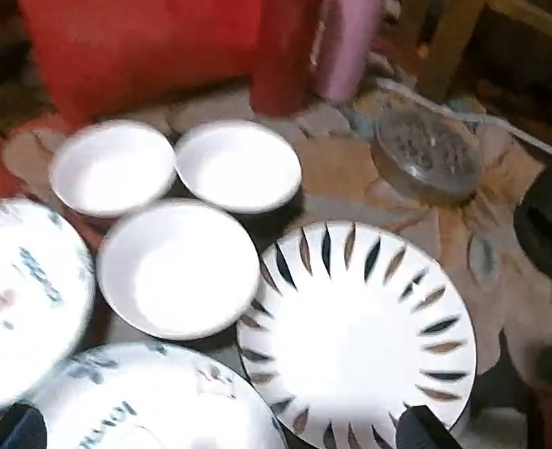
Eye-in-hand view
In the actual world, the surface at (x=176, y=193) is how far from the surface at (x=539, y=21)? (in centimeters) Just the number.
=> 52.4
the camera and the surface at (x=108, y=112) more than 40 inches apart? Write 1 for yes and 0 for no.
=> 0
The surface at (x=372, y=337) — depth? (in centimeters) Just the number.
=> 33.6
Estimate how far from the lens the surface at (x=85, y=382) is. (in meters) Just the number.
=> 0.252
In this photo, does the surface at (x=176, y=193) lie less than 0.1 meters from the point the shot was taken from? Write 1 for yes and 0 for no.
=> 0
